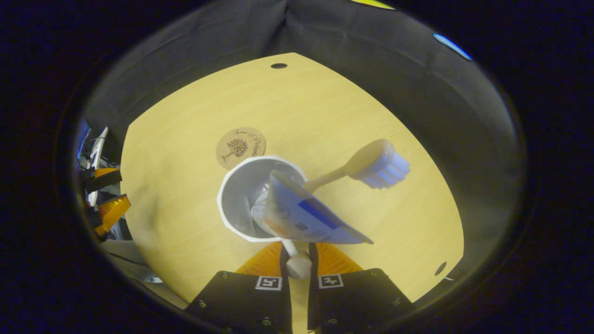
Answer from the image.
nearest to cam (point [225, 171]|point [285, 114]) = point [225, 171]
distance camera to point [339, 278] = 64mm
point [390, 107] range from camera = 332mm
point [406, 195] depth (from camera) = 221mm
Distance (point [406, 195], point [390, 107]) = 289mm
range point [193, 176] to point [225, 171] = 68mm
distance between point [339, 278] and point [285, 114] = 296mm
